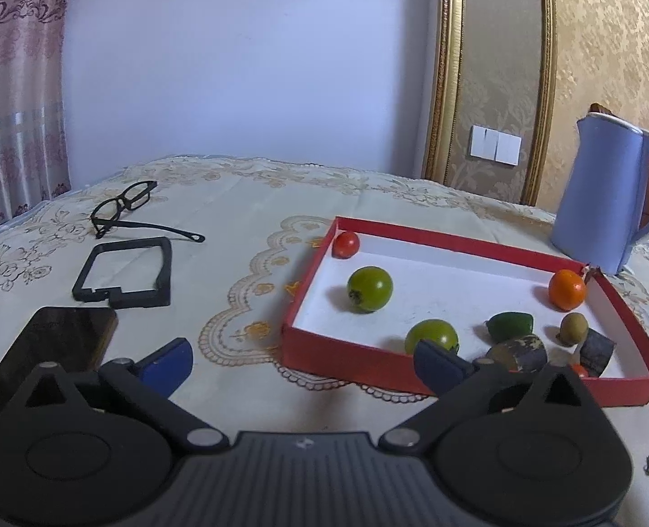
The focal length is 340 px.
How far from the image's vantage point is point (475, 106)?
0.805 metres

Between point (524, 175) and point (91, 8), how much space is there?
152.7 cm

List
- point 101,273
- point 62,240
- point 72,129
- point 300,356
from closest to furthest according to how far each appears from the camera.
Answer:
point 300,356 < point 101,273 < point 62,240 < point 72,129

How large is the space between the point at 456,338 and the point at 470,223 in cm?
33.0

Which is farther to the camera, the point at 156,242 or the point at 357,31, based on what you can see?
the point at 357,31

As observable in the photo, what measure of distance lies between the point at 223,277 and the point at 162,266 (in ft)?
0.202

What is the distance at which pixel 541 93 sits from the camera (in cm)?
76.5

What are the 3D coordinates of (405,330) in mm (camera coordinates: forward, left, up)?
(244, -61, -50)

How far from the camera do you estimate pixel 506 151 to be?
0.853m

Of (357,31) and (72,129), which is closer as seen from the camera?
(357,31)

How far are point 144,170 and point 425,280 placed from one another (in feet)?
1.891

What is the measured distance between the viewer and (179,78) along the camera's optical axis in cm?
83.7

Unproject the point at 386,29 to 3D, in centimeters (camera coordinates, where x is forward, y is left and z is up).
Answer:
(78.8, -18.8, 67.0)

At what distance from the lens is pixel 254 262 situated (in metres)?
0.316

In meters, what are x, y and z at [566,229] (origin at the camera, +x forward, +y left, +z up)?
(0.424, -0.380, 0.051)

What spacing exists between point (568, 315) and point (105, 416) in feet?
1.054

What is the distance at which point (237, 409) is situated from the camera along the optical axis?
169 millimetres

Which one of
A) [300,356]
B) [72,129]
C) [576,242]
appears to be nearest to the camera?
[300,356]

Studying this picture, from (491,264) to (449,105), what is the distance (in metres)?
0.650

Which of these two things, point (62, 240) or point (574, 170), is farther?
point (574, 170)

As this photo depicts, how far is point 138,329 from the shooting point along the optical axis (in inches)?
8.43

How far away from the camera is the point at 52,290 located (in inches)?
9.07

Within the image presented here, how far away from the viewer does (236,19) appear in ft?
2.502
